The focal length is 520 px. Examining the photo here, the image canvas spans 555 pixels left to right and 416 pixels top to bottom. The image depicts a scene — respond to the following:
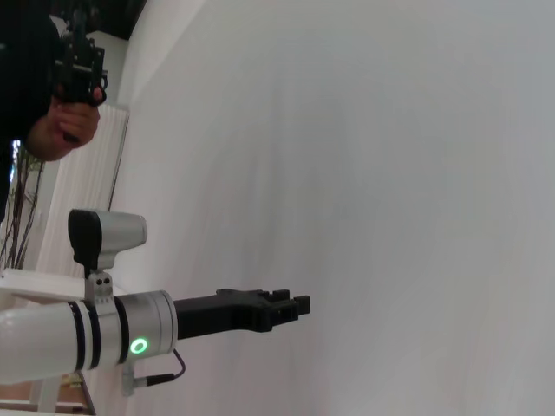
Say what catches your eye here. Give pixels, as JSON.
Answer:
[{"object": "green ring light", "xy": [139, 347]}]

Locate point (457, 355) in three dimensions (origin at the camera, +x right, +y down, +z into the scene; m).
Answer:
(0.167, 0.140, 0.507)

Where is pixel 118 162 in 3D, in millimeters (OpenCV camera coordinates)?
(-823, -234, 2633)

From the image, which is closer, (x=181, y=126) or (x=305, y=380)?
(x=305, y=380)

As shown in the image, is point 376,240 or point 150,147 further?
point 150,147

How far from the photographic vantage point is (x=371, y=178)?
2.165 feet

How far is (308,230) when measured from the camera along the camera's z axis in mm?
765

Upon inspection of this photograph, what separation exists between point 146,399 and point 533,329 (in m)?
1.05

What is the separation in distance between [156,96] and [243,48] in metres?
0.87

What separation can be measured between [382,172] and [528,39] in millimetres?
214

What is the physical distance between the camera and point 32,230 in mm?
2550

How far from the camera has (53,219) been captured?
252.0cm

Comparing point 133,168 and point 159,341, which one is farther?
point 133,168

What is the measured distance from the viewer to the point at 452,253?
533 mm

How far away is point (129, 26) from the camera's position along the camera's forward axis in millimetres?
3114

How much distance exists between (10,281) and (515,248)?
4.840ft

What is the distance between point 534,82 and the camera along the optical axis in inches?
19.16

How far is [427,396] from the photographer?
0.53 metres
